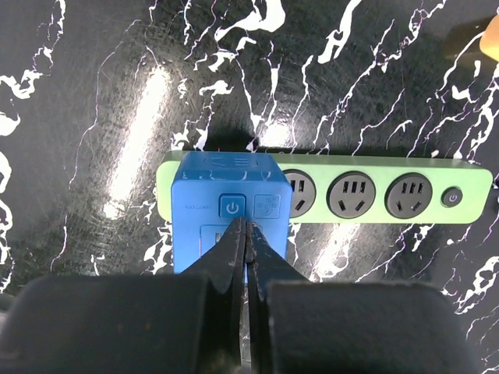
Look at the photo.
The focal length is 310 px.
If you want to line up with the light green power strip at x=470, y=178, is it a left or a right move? right
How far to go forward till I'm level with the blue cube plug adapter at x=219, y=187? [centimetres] about 1.3 centimetres
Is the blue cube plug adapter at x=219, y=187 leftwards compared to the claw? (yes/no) yes
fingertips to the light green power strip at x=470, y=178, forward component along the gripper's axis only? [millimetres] about 71 millimetres
